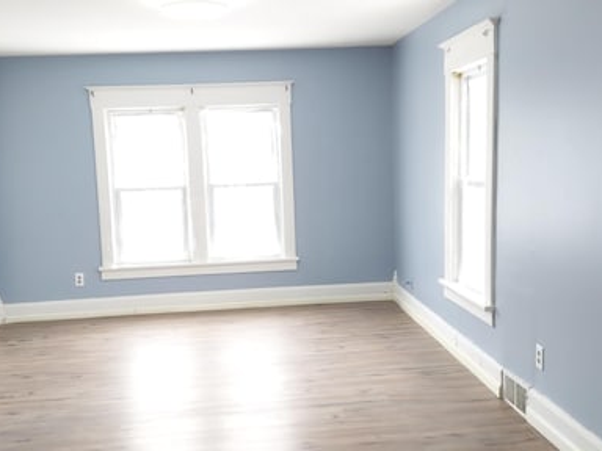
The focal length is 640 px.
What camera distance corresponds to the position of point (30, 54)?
5354 mm

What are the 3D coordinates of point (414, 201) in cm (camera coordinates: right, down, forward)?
(93, -20, 524)

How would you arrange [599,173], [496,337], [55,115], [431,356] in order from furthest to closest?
[55,115]
[431,356]
[496,337]
[599,173]

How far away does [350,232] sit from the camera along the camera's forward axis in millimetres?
5964

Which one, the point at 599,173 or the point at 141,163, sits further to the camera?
the point at 141,163

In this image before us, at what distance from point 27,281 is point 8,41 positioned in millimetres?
2116

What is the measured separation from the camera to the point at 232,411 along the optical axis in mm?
3484

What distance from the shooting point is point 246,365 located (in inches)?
167

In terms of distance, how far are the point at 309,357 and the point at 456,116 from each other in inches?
75.0

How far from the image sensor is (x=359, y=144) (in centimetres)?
586

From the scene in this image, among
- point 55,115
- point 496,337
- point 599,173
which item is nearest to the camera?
point 599,173

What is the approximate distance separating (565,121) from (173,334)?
3.43m

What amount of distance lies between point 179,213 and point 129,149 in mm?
725

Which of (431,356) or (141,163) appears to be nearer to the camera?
(431,356)

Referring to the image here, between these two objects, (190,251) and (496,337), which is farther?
(190,251)

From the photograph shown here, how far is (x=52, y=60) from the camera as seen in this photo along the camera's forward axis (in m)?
5.48

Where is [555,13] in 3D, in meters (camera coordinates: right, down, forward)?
(1.14, -0.95, 2.87)

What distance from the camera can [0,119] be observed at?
547 centimetres

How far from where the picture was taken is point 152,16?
409 cm

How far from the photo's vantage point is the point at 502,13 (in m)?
3.39

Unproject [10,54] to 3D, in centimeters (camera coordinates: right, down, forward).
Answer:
(-244, -144, 532)

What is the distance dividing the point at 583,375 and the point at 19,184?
187 inches

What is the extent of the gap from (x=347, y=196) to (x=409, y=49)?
4.77 feet
